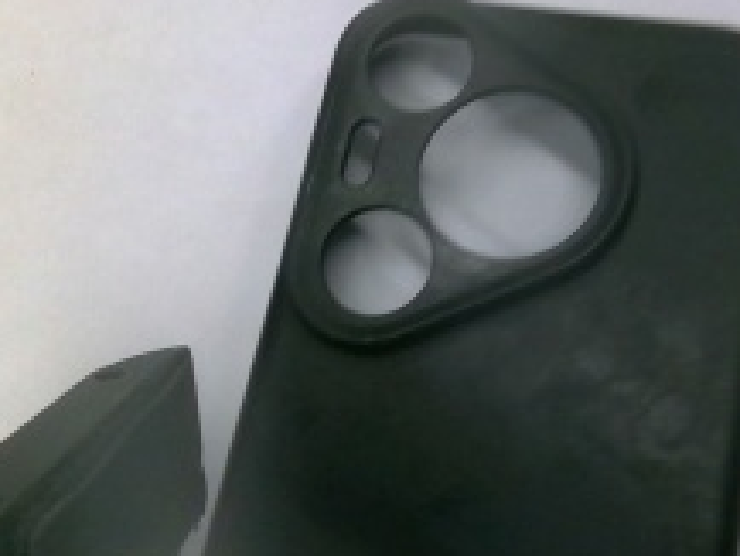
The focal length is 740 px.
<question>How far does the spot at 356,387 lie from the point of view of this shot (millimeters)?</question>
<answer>114</answer>
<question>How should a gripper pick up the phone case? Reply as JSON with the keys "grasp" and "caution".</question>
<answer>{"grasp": "pinch it by an outer edge", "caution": "use light force so it does not bend or slip"}</answer>
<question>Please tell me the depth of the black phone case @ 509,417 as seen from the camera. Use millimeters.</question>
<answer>108</answer>
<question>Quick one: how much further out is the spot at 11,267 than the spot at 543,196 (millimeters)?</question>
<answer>21</answer>
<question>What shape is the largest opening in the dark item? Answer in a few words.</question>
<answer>Round, like a circle</answer>
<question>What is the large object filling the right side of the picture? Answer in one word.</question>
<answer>Case</answer>
